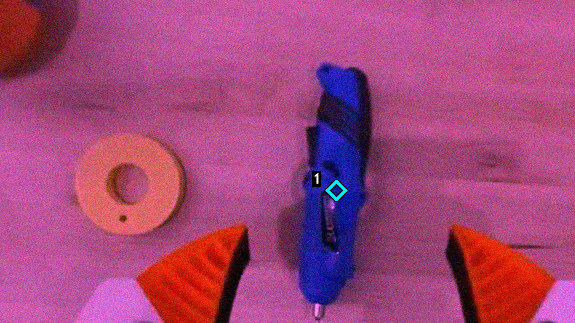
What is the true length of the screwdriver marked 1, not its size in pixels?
7.9 inches.
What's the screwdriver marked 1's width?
2.1 inches.
